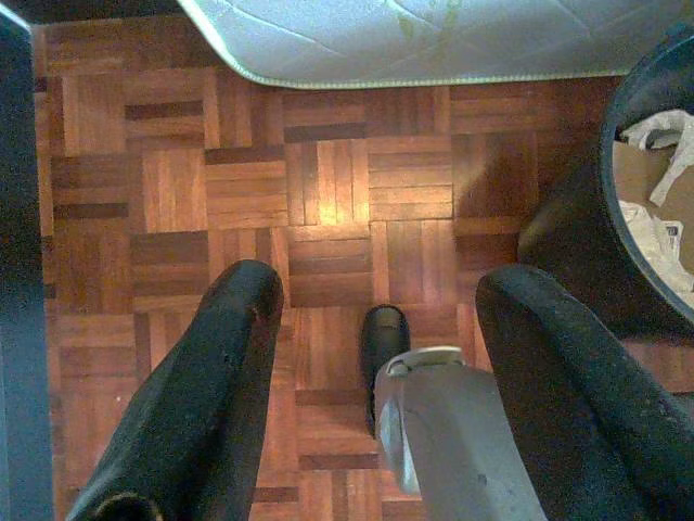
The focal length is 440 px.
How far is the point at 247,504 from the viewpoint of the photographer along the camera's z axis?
0.08 meters

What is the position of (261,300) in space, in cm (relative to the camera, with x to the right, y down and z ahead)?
(-1.7, 0.7, 8.3)

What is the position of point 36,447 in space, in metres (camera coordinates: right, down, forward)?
(-0.471, 0.274, 0.654)

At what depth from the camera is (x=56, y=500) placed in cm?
68.2

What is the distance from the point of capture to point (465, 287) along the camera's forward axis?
2.168 feet

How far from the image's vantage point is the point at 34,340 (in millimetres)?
659

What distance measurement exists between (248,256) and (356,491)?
1.281 ft

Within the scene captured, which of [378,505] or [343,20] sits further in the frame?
[378,505]

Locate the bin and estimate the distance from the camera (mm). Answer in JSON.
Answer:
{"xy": [613, 207], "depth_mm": 339}

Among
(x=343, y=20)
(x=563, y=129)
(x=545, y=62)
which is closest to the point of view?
(x=343, y=20)

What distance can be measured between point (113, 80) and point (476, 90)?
553mm

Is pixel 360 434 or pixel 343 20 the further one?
pixel 360 434

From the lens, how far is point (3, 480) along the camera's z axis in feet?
1.98

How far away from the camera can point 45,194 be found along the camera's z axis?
2.231ft

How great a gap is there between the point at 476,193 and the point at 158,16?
0.55m

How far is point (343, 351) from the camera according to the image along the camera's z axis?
666mm

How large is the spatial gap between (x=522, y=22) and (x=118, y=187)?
23.56 inches

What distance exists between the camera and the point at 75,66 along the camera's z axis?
0.67 metres
